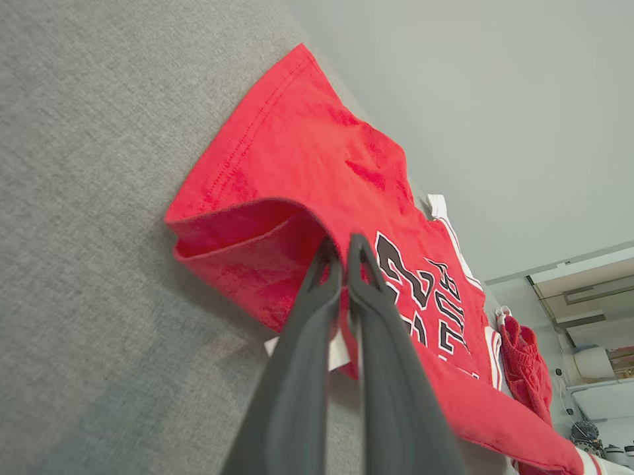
how far away is the spot at pixel (335,444) from the camera in this shot
In cm, please. Answer in a sentence. Answer: It's roughly 17.4 cm from the lens.
does the spot at pixel (16,413) exceed 5.7 cm in distance from the camera
Return a boolean. Answer: True
Not the pixel distance, the real one: how far is the spot at pixel (335,444) from the spot at pixel (16,413) in cm? Answer in a sentence. Answer: My estimate is 13.9 cm.
Work out which of the spot at pixel (306,313) and the spot at pixel (280,54) is closer to the camera. Answer in a sentence. Answer: The spot at pixel (306,313) is in front.
